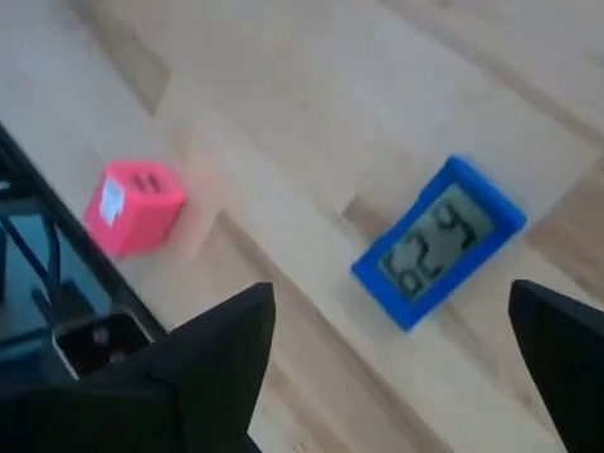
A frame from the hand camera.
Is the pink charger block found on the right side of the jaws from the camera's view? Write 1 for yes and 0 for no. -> 0
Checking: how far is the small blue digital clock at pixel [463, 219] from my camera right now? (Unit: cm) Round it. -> 15 cm
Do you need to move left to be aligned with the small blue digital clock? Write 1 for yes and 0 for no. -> 0
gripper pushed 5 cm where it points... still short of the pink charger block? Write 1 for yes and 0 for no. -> 1
